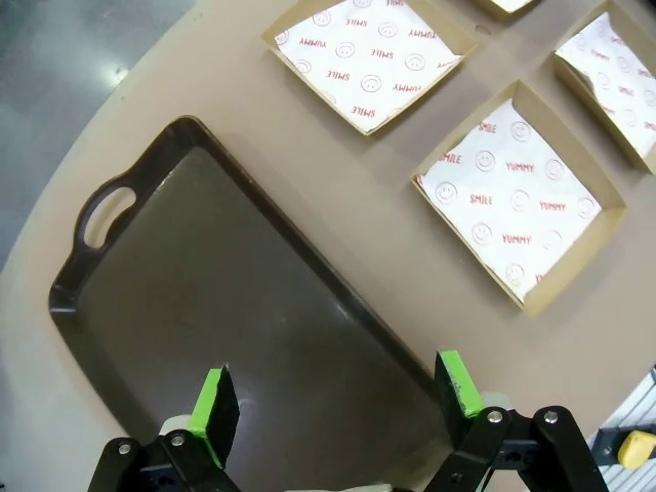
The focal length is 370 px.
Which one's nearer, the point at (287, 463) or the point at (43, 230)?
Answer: point at (287, 463)
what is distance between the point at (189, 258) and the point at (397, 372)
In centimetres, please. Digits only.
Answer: 21.2
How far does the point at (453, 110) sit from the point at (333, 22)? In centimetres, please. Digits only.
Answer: 14.3
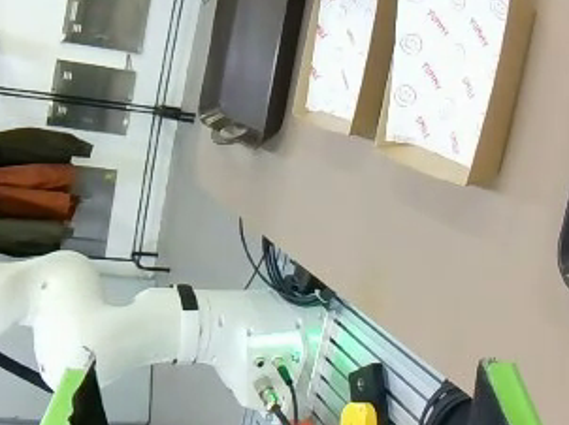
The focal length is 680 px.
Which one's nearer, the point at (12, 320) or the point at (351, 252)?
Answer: point at (351, 252)
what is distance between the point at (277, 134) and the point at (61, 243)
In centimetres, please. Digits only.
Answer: 343.2
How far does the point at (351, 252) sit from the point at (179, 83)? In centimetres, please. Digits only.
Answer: 366.7
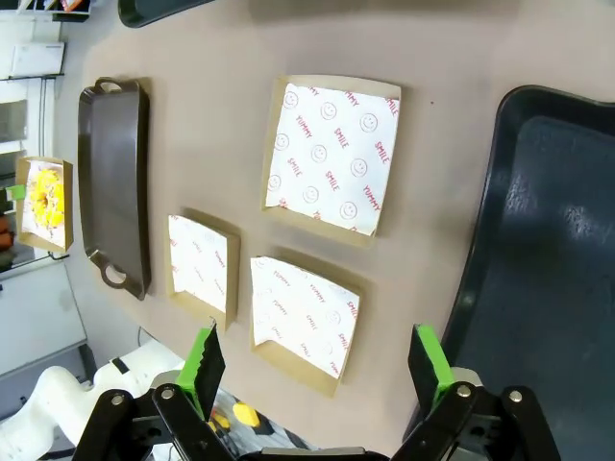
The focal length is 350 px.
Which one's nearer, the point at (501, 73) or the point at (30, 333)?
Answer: point at (501, 73)
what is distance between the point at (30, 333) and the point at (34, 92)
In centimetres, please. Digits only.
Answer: 262.8
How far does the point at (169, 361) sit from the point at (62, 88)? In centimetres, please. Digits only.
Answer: 324.2
